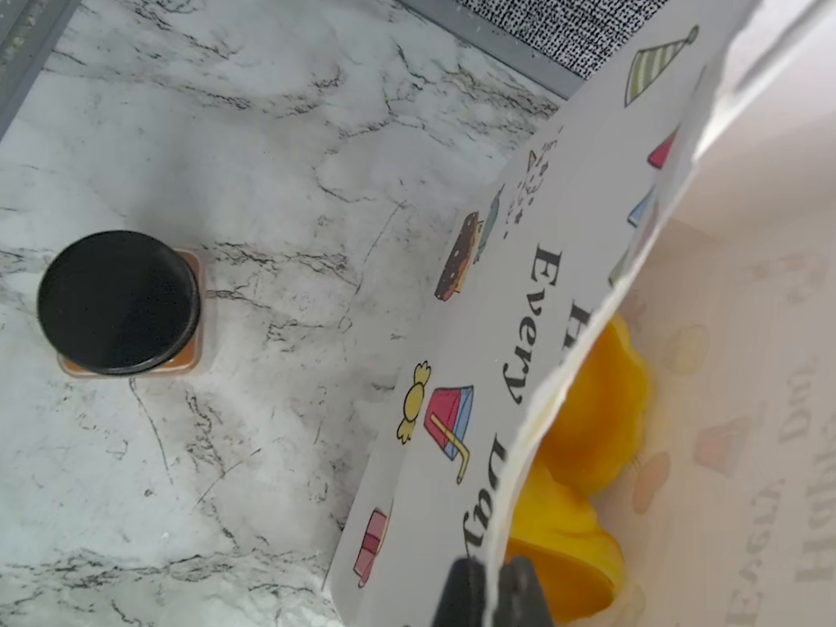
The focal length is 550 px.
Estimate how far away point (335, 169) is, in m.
0.310
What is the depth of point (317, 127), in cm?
31.0
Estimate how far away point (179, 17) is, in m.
0.293
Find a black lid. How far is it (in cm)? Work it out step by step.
Location: (116, 291)
Opposite edges: (118, 231), (118, 374)
Span in the image = 374 - 231 = 143 px
Physical span ≈ 4.2 cm
Depth = focal length × physical span / span in the image = 550 × 4.2 / 143 = 16.2 cm
